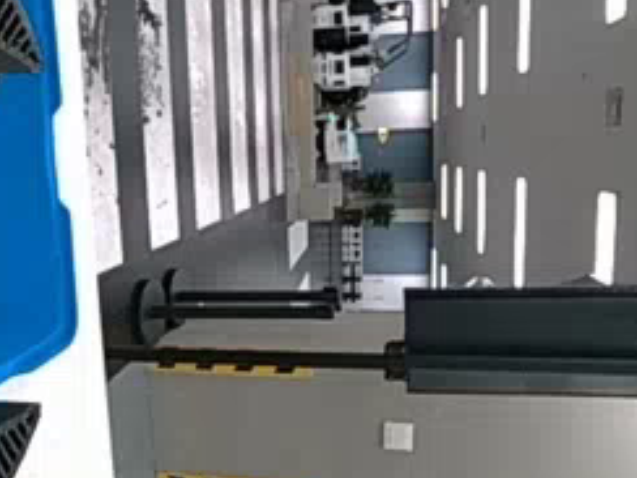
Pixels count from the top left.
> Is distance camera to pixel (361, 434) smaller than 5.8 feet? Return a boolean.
false
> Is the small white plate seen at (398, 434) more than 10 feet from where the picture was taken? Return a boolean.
false
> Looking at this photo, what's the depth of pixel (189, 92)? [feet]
10.8 feet
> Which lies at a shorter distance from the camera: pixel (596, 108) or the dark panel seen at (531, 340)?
the dark panel seen at (531, 340)
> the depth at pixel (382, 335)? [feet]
9.3 feet
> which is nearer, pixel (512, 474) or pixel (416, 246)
pixel (512, 474)
